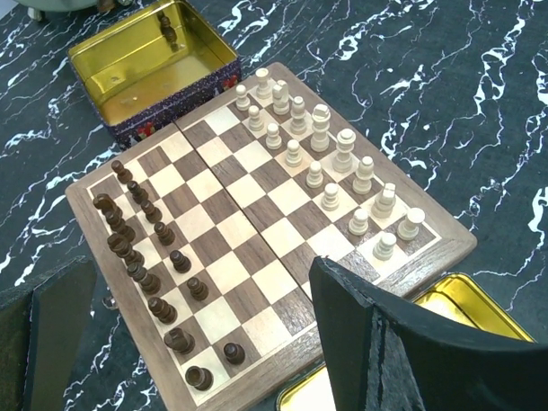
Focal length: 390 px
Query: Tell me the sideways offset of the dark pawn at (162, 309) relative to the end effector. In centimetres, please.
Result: left: 3.9 centimetres
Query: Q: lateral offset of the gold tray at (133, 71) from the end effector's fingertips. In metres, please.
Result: left: 0.103 metres
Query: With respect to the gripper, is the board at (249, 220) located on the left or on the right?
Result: right
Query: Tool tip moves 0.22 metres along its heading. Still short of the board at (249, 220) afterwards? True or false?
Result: false
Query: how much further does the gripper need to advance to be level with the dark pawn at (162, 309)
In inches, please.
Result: 2.6 inches
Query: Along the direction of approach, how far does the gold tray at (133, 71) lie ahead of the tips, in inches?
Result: 16.0 inches
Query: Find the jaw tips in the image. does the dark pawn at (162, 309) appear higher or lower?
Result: lower
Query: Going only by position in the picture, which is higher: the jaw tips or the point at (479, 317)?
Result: the jaw tips
